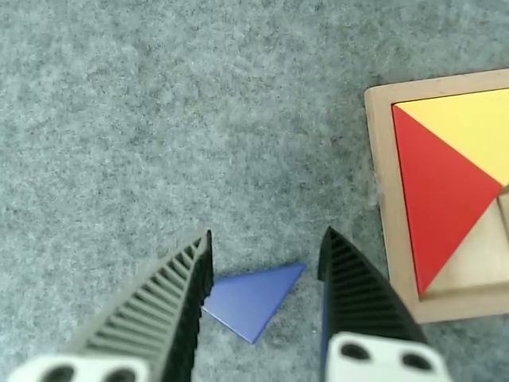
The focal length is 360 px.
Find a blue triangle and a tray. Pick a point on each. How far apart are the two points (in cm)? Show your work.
Blue triangle: at (250, 302), depth ~ 18.3 cm
Tray: at (380, 184), depth ~ 18.7 cm
Difference across the image ~ 9.0 cm
Depth difference = 18.7 - 18.3 = 0.4 cm
Distance = sqrt(difference across the image**2 + depth difference**2) = sqrt(9.0**2 + 0.4**2) = 9.0 cm
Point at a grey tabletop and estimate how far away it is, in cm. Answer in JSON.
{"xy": [159, 119], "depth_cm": 19.7}
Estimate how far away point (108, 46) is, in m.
0.200
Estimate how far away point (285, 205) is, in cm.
19.3
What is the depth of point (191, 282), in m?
0.100
